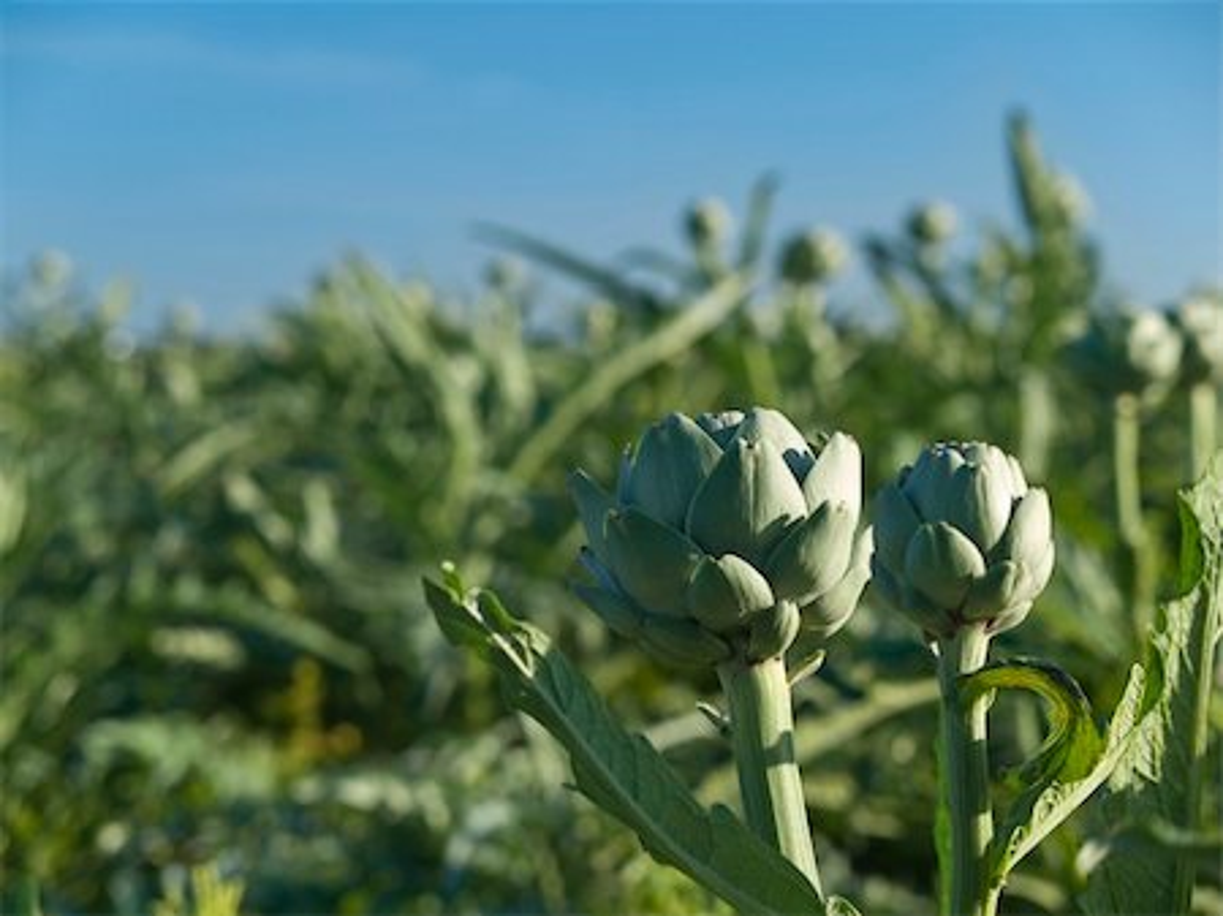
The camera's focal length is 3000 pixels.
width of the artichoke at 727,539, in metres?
0.103 m
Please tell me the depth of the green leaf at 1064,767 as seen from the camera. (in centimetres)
110.7 cm
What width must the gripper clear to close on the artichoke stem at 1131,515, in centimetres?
1.6 cm
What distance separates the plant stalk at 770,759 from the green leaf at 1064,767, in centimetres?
10.8 cm
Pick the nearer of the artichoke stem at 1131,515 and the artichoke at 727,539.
the artichoke
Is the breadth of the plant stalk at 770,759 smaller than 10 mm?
no
